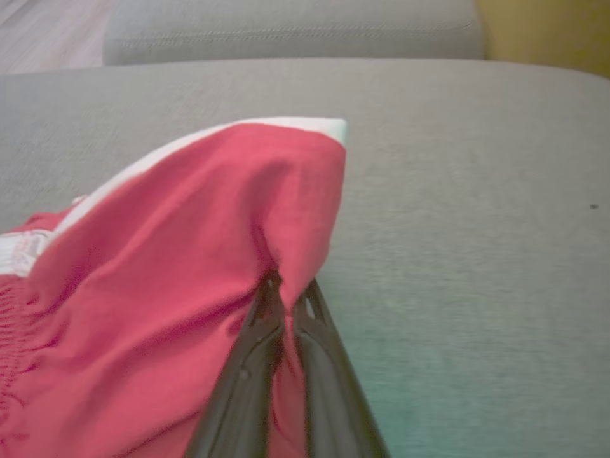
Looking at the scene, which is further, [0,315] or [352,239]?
[352,239]

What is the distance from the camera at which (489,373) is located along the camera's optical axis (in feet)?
0.452

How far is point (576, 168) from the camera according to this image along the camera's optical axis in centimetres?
21.3

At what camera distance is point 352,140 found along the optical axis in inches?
8.70

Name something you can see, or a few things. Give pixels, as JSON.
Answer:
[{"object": "red cloth", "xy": [163, 254]}]

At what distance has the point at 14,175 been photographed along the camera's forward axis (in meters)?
0.200

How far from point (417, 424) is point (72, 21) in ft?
5.969

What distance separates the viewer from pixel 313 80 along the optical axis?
27.2 centimetres

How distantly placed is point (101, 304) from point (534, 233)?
215mm

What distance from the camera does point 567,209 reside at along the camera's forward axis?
0.192 metres

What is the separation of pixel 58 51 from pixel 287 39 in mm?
1238

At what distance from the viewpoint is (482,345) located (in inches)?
5.69

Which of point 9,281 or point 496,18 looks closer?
point 9,281

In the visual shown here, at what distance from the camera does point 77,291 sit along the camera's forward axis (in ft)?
0.347

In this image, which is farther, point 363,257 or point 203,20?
point 203,20

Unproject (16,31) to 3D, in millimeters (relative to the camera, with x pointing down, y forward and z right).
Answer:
(-858, 1275, -1241)

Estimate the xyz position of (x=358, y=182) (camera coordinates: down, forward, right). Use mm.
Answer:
(-28, 198, 33)

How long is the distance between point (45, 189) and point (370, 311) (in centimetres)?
21.5
